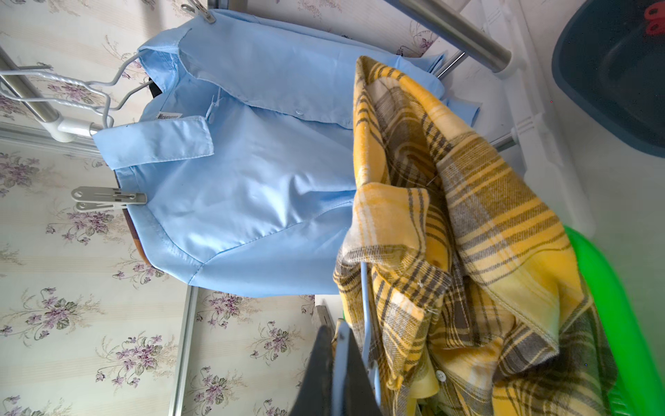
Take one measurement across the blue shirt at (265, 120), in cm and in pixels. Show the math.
True span ≈ 41.7 cm
Endpoints: (183, 280), (313, 29)
Span in the image = sqrt((313 - 183)^2 + (280 - 29)^2) = 283 px
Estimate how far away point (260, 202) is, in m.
0.279
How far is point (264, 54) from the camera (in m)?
0.385
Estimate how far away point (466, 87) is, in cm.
37.5
